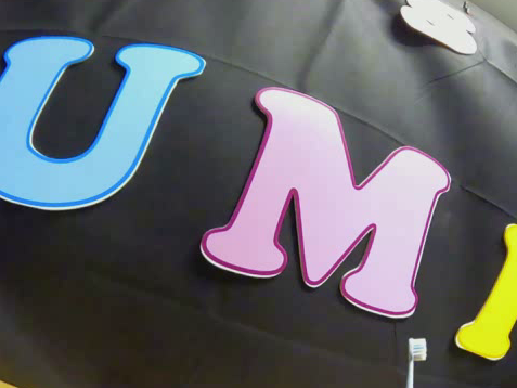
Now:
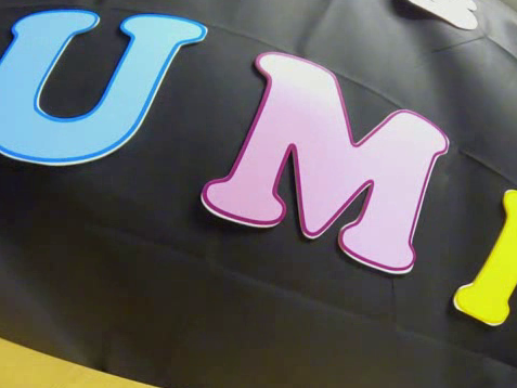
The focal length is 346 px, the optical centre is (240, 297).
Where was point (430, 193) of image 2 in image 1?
[432, 233]
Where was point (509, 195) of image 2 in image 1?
[511, 230]
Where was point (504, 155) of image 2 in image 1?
[505, 188]
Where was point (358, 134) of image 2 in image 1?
[360, 176]
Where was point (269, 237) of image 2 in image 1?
[270, 288]
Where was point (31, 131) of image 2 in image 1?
[25, 172]
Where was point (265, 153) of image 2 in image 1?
[265, 198]
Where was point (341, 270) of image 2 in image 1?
[344, 317]
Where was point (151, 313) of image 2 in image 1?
[150, 361]
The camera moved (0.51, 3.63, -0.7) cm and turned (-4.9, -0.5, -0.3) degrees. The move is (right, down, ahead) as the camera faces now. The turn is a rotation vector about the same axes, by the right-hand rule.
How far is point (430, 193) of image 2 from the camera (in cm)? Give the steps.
Match in image 1: (432, 233)
Lens distortion: too large to triangulate
Depth ≈ 50.3 cm
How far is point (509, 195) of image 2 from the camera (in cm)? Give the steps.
Match in image 1: (511, 230)
Lens distortion: too large to triangulate
Depth ≈ 50.8 cm
